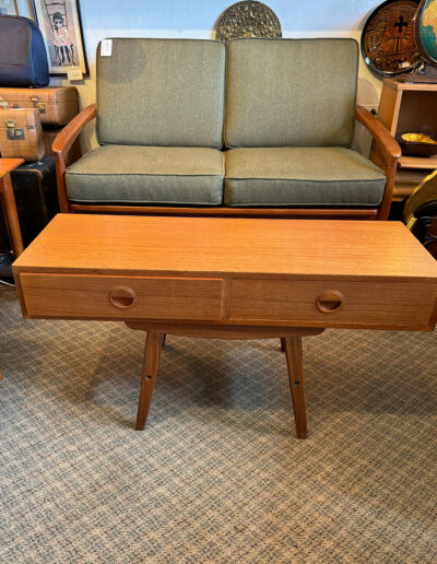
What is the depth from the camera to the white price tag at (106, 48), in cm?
204.1
